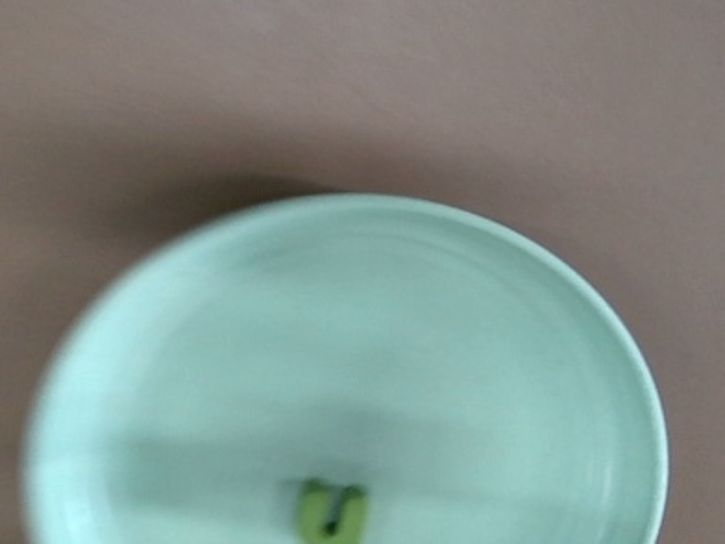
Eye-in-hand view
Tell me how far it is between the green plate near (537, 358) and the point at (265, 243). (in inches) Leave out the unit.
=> 3.7
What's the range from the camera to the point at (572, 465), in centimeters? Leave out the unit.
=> 24.1
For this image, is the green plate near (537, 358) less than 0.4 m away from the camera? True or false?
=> true
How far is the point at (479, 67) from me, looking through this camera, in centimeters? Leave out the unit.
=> 21.5
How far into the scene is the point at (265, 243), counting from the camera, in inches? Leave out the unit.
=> 8.2
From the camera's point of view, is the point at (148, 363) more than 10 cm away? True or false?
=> true
